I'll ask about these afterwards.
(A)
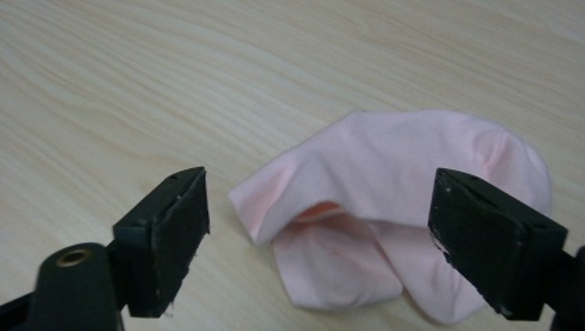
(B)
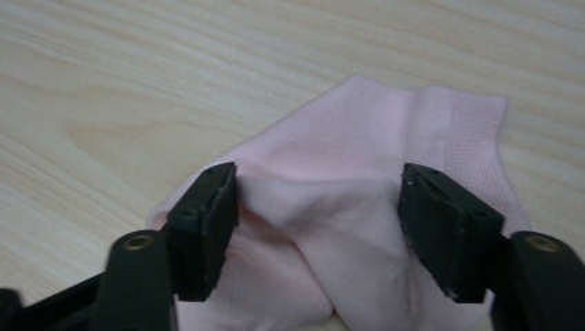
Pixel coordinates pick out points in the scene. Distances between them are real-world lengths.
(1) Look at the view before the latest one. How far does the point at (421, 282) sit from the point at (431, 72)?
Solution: It's about 0.136 m.
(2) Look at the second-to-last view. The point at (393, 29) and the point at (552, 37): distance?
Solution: I get 0.107 m.
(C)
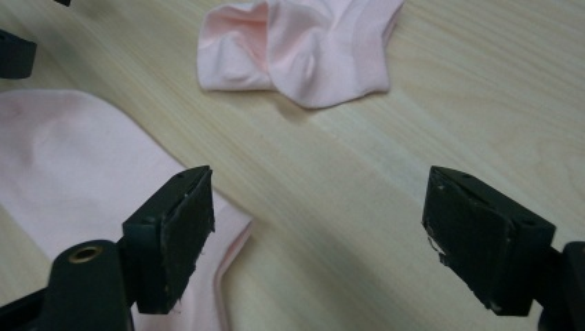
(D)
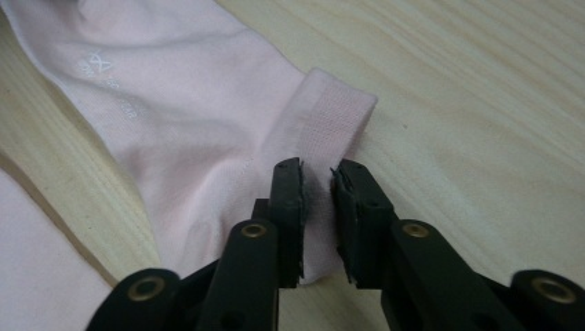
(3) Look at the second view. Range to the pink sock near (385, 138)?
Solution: The pink sock near (385, 138) sits about 0.101 m away.
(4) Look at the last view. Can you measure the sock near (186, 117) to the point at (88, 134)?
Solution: Approximately 0.057 m.
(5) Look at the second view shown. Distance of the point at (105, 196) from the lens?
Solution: Roughly 0.123 m from the viewpoint.
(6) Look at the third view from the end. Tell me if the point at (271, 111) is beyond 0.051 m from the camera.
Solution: yes
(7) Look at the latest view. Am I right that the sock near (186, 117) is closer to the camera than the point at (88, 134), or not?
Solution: yes
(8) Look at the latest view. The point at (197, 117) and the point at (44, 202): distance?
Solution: ~0.076 m
